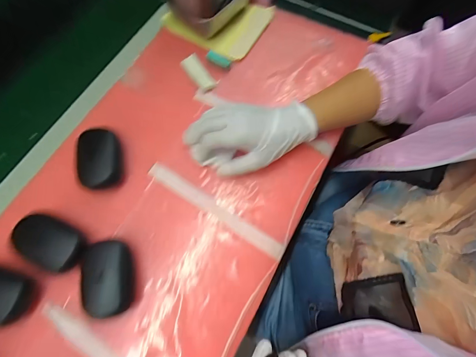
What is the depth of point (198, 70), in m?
0.40
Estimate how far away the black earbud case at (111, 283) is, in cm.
29.3
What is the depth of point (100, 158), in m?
0.33
